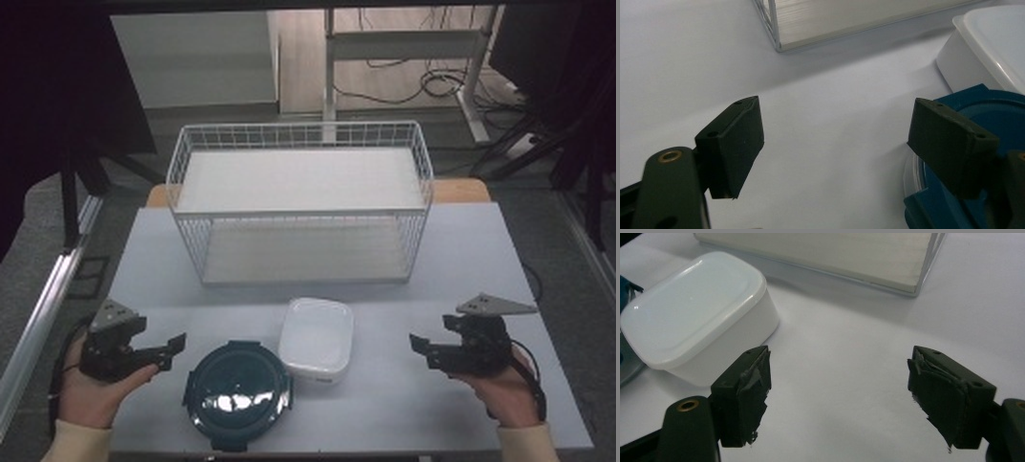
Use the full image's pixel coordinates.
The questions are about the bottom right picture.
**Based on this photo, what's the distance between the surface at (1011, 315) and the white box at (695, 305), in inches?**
I'd say 11.9 inches.

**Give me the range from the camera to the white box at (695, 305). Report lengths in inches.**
Roughly 7.5 inches.

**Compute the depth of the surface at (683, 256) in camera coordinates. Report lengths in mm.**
It's about 367 millimetres away.

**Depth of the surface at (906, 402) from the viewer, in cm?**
Estimated at 17.7 centimetres.

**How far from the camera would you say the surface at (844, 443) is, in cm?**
It's about 16.8 centimetres away.

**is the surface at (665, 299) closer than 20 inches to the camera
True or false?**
True

